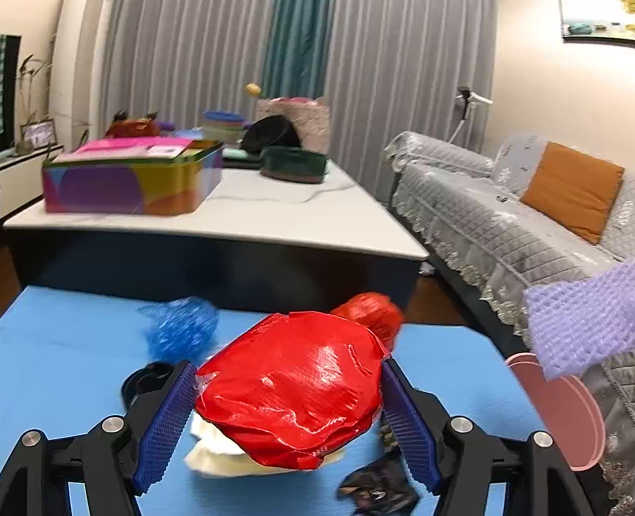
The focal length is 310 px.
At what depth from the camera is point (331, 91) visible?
1895 millimetres

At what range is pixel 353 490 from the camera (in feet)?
0.570

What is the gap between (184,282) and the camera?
1.097 ft

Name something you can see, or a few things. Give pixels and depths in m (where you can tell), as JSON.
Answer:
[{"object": "shiny red plastic packet", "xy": [294, 398], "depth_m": 0.092}, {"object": "blue mat", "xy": [15, 383]}]

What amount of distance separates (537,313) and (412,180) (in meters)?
1.421

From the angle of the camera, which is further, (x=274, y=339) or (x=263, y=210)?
(x=263, y=210)

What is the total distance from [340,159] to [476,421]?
206.0cm

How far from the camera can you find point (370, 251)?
34.9 centimetres

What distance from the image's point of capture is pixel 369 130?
2.039m

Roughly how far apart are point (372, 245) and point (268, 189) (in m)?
0.239

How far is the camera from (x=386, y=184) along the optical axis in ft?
7.353

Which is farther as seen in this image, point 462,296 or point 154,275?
point 462,296

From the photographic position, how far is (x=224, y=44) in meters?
1.637

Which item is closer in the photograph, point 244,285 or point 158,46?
point 244,285

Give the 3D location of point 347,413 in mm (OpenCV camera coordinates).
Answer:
(11, 50, 91)

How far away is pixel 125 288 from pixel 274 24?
80.96 inches

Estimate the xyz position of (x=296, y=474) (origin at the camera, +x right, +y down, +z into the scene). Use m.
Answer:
(-0.013, 0.162, 0.190)

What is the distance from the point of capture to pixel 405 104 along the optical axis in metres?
1.985
